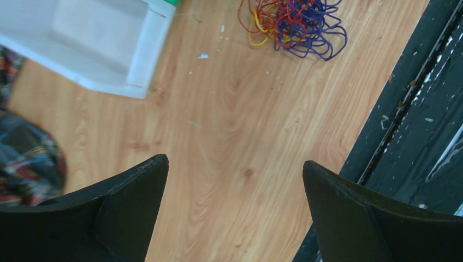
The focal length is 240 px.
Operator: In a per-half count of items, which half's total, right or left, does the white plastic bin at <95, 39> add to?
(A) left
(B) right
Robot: A
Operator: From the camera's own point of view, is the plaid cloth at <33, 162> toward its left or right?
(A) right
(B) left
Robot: B
